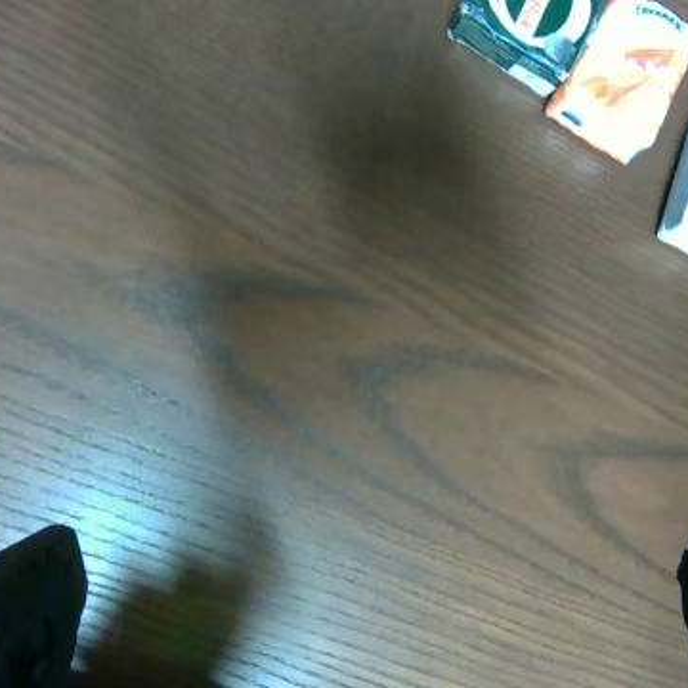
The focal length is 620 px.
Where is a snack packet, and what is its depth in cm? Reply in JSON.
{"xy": [612, 98], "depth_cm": 30.0}
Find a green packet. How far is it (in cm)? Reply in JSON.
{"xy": [528, 35], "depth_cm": 29.0}
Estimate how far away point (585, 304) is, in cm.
31.7
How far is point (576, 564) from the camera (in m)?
0.31
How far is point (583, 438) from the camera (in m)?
0.31
